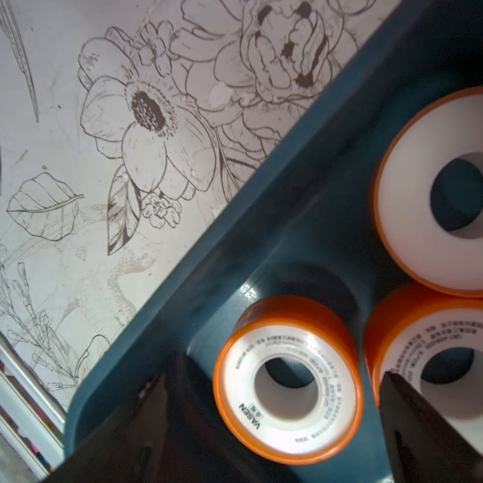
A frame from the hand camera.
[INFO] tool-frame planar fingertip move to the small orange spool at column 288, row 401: 0.7 centimetres to the right, 4.0 centimetres down
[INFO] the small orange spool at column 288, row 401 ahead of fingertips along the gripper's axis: 2.4 centimetres
